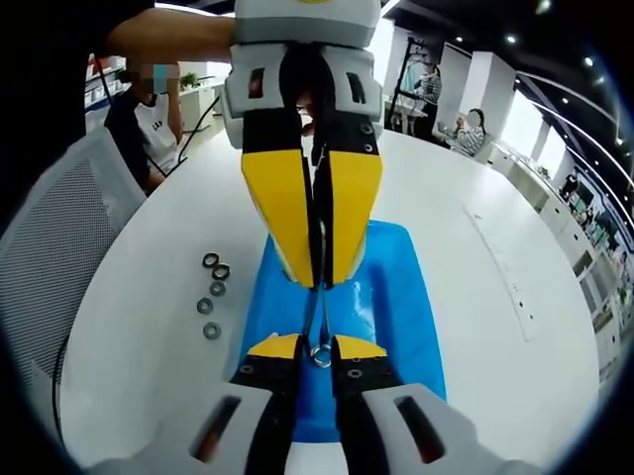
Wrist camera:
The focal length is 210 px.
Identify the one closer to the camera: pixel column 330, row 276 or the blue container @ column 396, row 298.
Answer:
Of pixel column 330, row 276 and the blue container @ column 396, row 298, the one in front from the camera's view is pixel column 330, row 276.
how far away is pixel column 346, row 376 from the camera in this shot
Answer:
Pixel column 346, row 376 sits 6.8 cm from the camera.
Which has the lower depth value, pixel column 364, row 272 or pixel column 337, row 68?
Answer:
From the camera's viewpoint, the closer of pixel column 364, row 272 and pixel column 337, row 68 is pixel column 337, row 68.
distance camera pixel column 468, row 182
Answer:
Relative to the camera, pixel column 468, row 182 sits at a depth of 45.7 cm.
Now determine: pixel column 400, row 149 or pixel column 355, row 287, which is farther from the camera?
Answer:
Between pixel column 400, row 149 and pixel column 355, row 287, the more distant from the lens is pixel column 400, row 149.
